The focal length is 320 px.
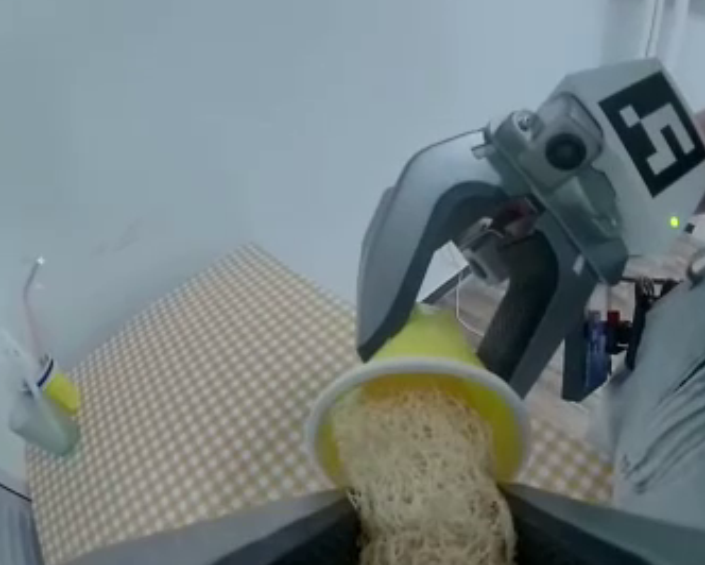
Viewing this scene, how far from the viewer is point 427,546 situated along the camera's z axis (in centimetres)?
5.5

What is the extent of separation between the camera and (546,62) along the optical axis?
3.657 feet

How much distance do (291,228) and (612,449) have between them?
2.639 feet

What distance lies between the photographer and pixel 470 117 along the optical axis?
1018 millimetres

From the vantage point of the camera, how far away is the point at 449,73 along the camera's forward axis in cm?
91.2

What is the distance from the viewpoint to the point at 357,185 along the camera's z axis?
0.900 metres

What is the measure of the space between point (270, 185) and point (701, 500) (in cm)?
86.6

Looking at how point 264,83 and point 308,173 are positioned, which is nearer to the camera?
point 264,83

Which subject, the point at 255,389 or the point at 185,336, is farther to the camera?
the point at 185,336

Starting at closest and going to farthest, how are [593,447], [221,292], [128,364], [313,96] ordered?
[593,447] → [128,364] → [221,292] → [313,96]

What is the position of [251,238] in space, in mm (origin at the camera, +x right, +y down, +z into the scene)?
(-244, -107, 791)

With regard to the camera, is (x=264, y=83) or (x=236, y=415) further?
(x=264, y=83)

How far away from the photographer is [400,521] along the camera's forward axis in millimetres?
60

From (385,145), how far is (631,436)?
2.935 feet

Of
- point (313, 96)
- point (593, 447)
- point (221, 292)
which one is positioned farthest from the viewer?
point (313, 96)

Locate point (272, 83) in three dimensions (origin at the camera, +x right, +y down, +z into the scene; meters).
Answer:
(-0.186, -0.434, 0.675)

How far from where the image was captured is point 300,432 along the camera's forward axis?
358 mm

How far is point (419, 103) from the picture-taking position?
2.961ft

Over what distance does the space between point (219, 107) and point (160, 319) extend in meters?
0.433

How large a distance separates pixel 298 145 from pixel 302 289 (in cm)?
40.0

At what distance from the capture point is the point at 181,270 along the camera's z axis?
72.1 centimetres

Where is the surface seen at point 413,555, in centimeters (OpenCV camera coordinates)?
(1.1, 6.2, 5.6)

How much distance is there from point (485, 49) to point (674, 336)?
1.163 metres
